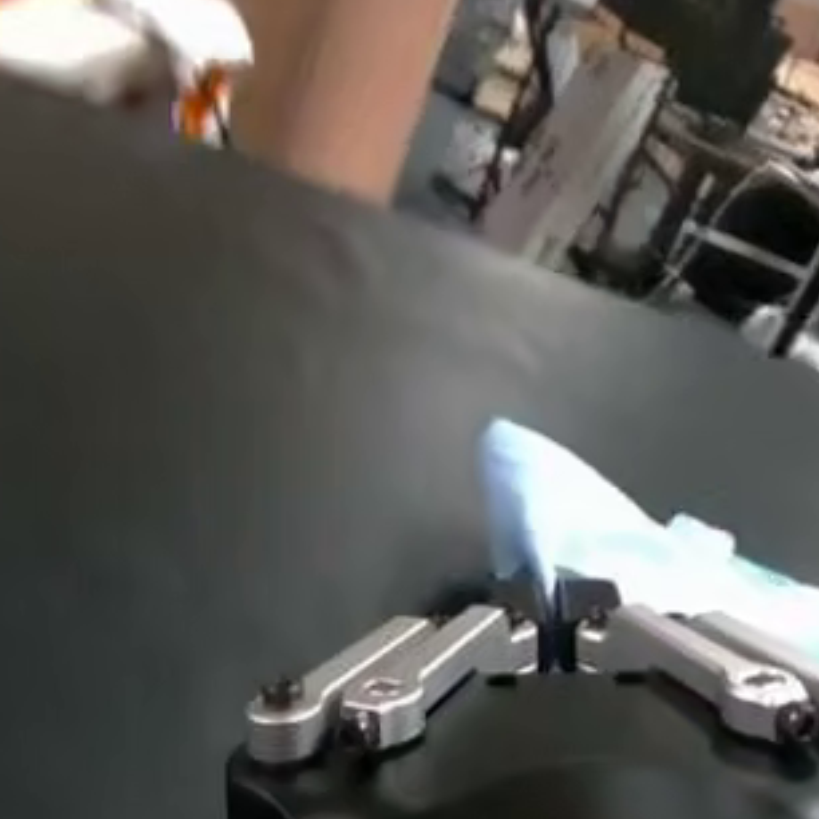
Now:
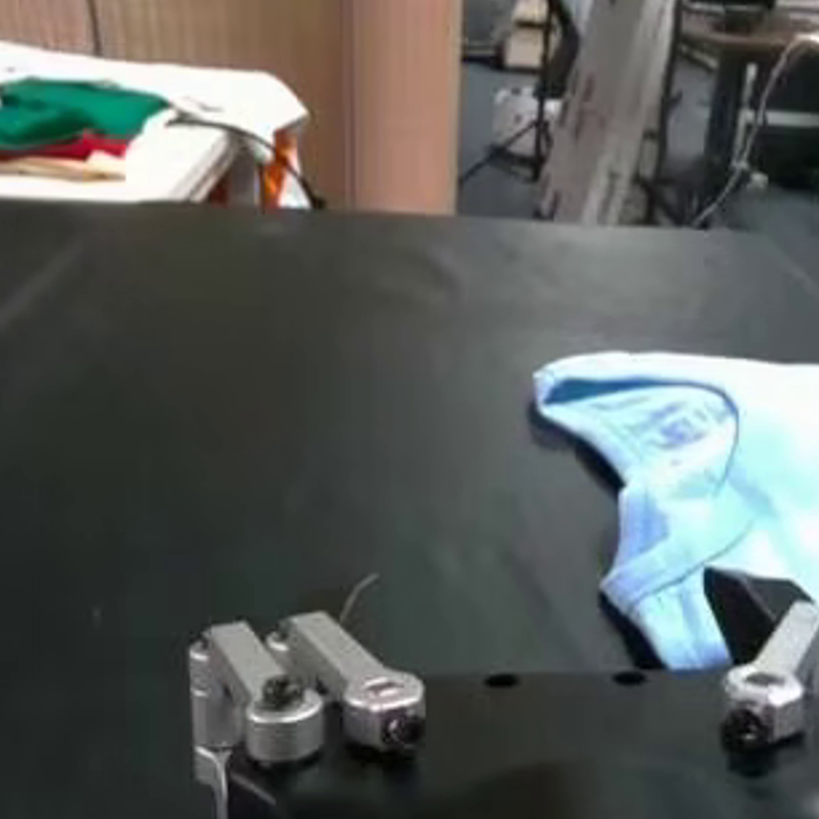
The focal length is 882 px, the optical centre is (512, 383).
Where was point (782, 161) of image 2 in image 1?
[712, 280]
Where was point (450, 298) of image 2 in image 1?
[349, 294]
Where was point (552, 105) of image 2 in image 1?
[510, 155]
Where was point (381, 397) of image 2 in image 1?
[209, 394]
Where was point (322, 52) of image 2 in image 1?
[291, 25]
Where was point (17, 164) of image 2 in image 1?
out of view
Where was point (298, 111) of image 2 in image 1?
[243, 51]
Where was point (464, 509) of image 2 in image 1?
[271, 602]
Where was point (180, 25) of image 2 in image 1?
out of view
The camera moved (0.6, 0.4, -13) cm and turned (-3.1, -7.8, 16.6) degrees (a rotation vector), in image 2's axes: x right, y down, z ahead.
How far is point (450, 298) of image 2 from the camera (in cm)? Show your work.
Same point in image 1: (349, 294)
Lens distortion: small
With the camera's turn undone = (349, 294) rotated by (3.1, 7.8, -16.6) degrees = (444, 281)
Shift in y = 281 − 298 = -17 px
Pixels from centre = 281 − 383 = -102 px
Depth = (focal length × move down − pixels from centre × move ahead) ÷ shift = (882 × 0.4 − (-102) × (-13)) ÷ (-17) = (352.8 − 1326) ÷ (-17) = -973.2 ÷ (-17) = 57.2 cm
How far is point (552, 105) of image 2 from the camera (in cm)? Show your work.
Same point in image 1: (510, 155)
Lens distortion: small
With the camera's turn undone = (510, 155) rotated by (3.1, 7.8, -16.6) degrees = (556, 96)
Shift in y = 96 − 105 = -9 px, too small to triangulate
Estimated depth ≈ 375.4 cm
